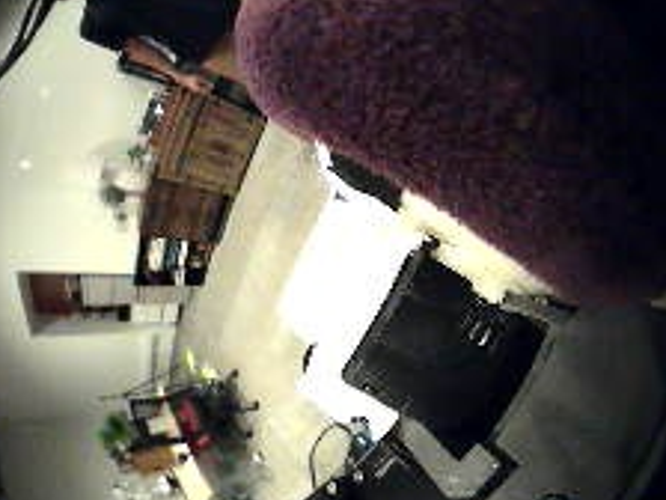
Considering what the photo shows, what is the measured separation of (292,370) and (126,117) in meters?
2.421

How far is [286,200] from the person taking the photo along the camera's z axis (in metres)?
1.662

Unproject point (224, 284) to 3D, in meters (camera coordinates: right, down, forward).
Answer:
(-1.084, 0.338, 2.074)

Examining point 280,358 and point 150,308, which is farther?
point 150,308

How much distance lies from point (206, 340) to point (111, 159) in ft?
7.025

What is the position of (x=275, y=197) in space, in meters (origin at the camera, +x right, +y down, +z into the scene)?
(-0.453, -0.424, 1.746)

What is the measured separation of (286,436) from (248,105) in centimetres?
293.0

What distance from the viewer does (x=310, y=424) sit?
1321mm

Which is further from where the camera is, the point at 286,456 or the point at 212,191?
the point at 212,191

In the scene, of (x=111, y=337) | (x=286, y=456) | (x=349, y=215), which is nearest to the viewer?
(x=349, y=215)

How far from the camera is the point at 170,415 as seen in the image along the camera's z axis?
1393 mm

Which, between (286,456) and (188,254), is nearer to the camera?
(286,456)

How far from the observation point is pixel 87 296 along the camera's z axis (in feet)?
4.755

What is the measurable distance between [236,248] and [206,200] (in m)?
0.539

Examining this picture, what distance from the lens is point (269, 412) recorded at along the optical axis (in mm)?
1552

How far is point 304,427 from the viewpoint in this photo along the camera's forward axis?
1.344 metres

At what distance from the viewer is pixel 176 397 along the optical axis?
1375 mm

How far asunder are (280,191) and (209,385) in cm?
216.0

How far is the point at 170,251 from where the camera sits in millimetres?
1909

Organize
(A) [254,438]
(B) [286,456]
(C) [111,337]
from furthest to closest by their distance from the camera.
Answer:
(C) [111,337] > (A) [254,438] > (B) [286,456]

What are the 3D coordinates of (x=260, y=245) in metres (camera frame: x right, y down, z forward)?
(-0.596, -0.043, 1.794)

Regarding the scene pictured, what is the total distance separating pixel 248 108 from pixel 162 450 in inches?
142.22

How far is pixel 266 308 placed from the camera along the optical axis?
1.683 metres
